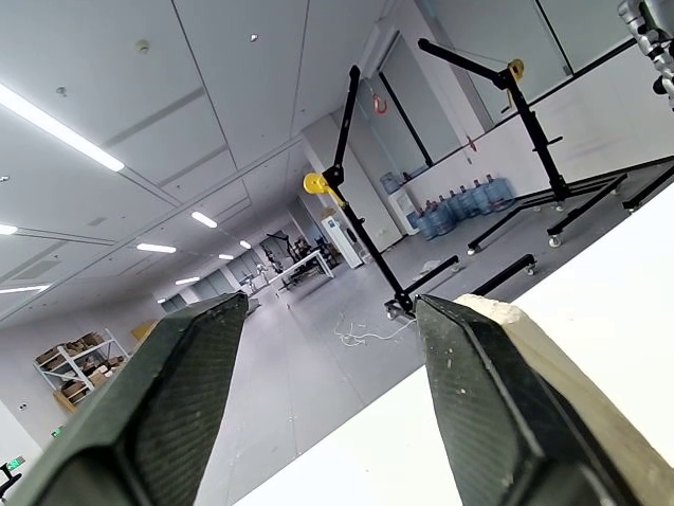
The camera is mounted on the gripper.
What's the z-distance of point (x=570, y=268) from the camera?
That's 21.9 inches.
From this vantage point, how far off is point (x=486, y=349)?
Roughly 2.5 inches.
what depth is point (x=470, y=384) at
It's roughly 2.6 inches from the lens.
